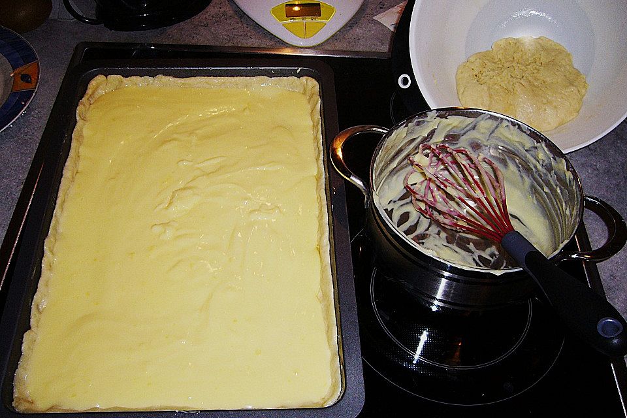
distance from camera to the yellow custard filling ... 718 millimeters
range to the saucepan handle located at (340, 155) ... 692 millimeters
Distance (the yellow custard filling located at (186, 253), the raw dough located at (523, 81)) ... 403 millimeters
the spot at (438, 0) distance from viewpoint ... 818 millimeters
